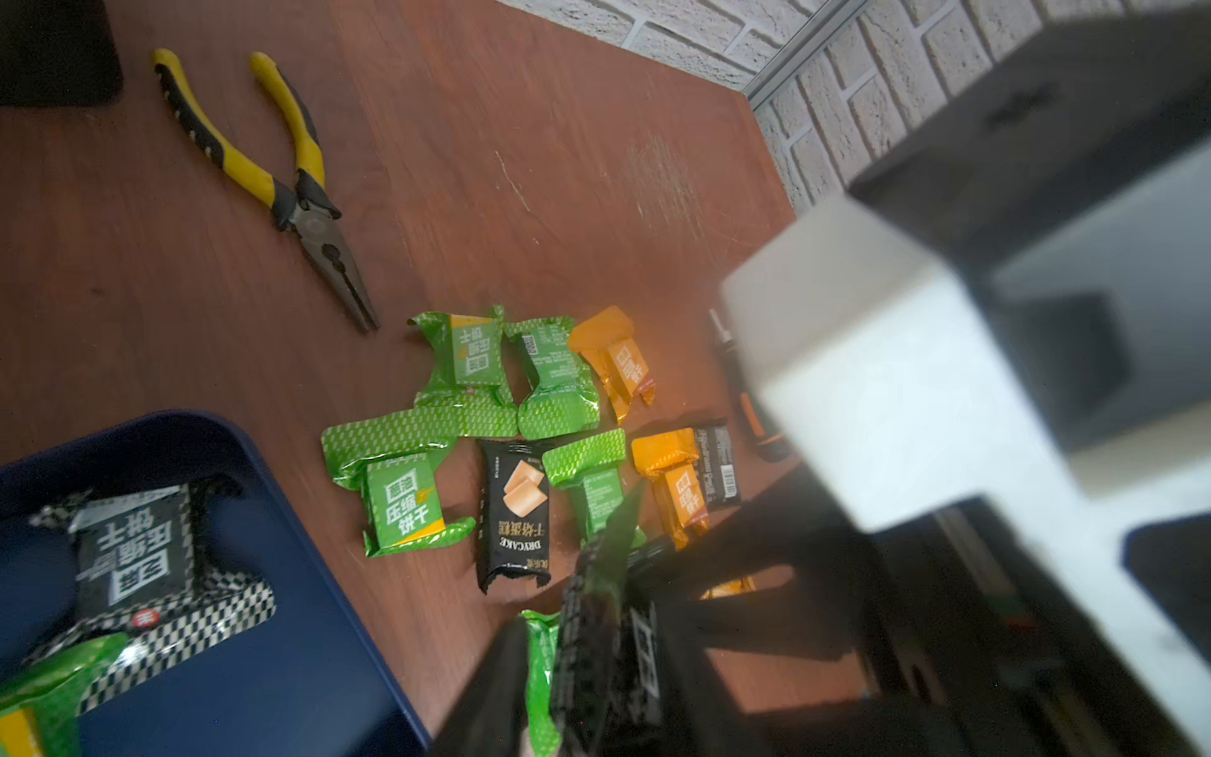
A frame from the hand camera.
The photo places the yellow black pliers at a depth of 241 mm.
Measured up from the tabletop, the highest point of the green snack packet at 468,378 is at 21 mm.
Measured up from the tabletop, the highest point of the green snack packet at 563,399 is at 19 mm.
